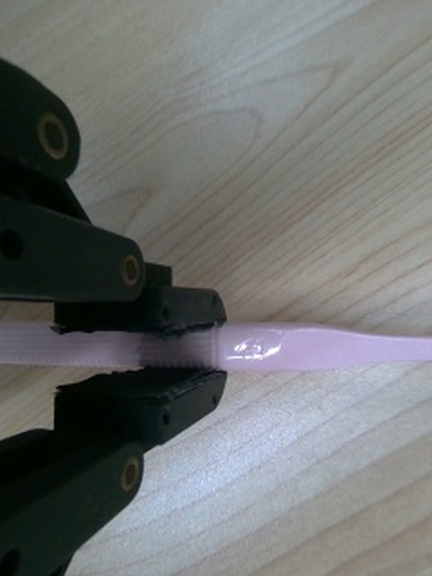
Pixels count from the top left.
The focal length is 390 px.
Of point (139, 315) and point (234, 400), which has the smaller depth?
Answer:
Point (139, 315) is in front.
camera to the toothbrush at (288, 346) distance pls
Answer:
About 9.5 centimeters from the camera.
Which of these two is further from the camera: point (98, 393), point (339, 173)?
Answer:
Point (339, 173) is the farther one.
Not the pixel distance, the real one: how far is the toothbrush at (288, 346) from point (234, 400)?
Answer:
It's about 3.6 centimeters.
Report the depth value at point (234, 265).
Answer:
It's roughly 12.5 centimeters from the lens.
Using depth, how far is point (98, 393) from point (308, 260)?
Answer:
Best guess: 7.6 centimeters.
